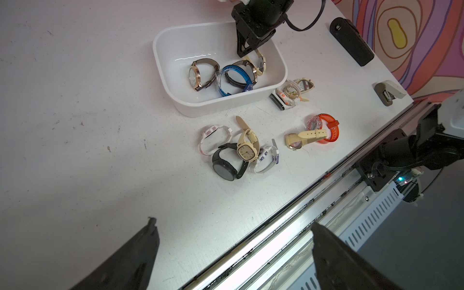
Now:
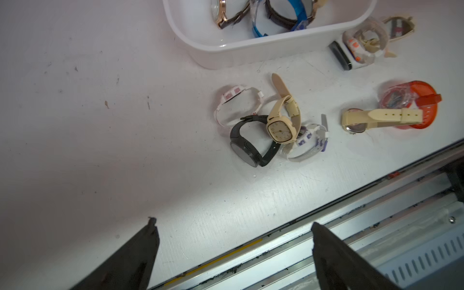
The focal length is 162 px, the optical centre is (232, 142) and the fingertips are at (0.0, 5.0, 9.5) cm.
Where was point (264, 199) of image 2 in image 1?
[242, 206]
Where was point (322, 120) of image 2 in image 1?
[273, 142]
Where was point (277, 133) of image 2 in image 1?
[245, 154]
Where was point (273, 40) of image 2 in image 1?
[233, 97]
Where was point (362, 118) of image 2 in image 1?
[296, 138]
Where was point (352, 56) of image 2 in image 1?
[283, 102]
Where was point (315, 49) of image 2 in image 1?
[261, 99]
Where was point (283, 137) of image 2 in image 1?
[249, 156]
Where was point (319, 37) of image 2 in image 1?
[262, 93]
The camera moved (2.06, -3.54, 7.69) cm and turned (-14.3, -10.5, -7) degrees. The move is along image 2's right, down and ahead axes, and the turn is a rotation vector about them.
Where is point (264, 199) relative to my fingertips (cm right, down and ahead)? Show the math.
Same point in image 1: (242, 206)
Lens distortion: small
With the camera's turn undone = (242, 206) rotated by (14.3, 10.5, 7) degrees = (266, 166)
Disparity in y = 166 − 199 = -33 px
Pixels from centre = 166 − 142 = 24 px
Depth = (focal length × move down − pixels from centre × move ahead) / disparity = (162 × (-3.54) − 24 × 7.69) / (-33) = (-573.48 − 184.56) / (-33) = -758.04 / (-33) = 23.0 cm
Right of the camera ≈ 4.5 cm
Down from the camera ≈ 7.6 cm
From the fingertips = (right, down, depth) − fingertips = (4.5, 7.6, 23.0) − (0.0, 5.0, 9.5) = (4.5, 2.6, 13.5) cm
Would closing now pinch that exact spot? no
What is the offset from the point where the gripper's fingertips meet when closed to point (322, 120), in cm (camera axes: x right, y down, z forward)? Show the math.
Same point in image 1: (273, 142)
Lens distortion: small, but non-square pixels can throw off triangulation
Depth by eye ≈ 22.0 cm
Right of the camera ≈ 12.2 cm
Down from the camera ≈ -2.8 cm
From the fingertips = (right, down, depth) − fingertips = (12.2, -2.8, 22.0) − (0.0, 5.0, 9.5) = (12.2, -7.8, 12.5) cm
Would closing now pinch that exact spot? no
